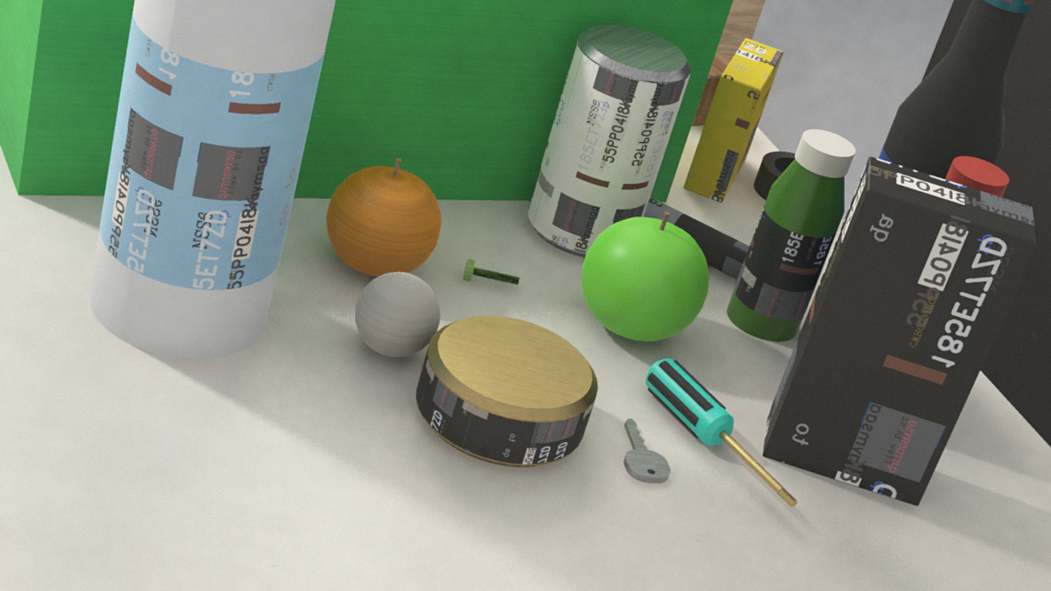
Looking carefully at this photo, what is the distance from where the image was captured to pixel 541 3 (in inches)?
40.81

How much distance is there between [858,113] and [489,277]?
269.0 cm

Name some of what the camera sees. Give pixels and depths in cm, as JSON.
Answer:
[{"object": "screwdriver", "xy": [702, 413], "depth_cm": 93.1}, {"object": "ball", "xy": [397, 314], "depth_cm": 90.7}]

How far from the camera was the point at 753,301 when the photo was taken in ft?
3.40

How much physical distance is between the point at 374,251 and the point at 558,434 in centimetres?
15.8

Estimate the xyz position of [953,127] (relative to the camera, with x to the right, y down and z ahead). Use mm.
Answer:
(227, -89, 982)

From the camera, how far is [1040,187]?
4.977ft

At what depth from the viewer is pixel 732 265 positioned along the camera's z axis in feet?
3.56

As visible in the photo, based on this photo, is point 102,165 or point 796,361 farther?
point 102,165

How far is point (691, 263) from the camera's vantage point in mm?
978

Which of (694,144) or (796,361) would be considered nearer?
(796,361)

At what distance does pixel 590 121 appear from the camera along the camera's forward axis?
3.372 feet

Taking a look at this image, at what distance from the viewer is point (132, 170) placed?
848 millimetres

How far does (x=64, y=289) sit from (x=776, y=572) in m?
0.37

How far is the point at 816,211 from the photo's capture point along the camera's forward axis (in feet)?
3.29

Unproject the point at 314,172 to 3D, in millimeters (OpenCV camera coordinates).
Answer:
(-119, -69, 1041)

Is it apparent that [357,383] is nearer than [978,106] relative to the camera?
Yes

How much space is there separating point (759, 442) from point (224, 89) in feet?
1.09
